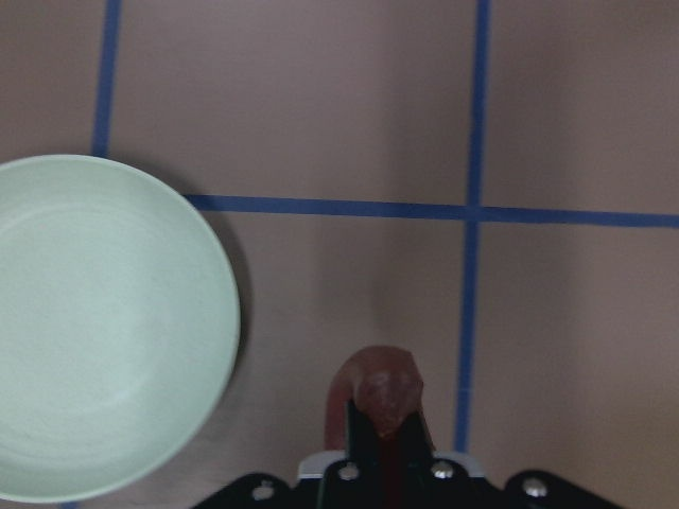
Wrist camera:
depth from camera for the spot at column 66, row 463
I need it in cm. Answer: Roughly 29.0 cm.
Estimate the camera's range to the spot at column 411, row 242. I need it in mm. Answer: Around 324 mm.
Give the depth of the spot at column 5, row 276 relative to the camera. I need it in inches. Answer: Maybe 11.6 in.
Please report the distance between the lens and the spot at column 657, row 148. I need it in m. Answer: The camera is 0.342 m from the spot at column 657, row 148.
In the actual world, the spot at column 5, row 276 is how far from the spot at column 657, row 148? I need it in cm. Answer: My estimate is 43.3 cm.
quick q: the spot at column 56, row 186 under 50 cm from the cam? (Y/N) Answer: Y
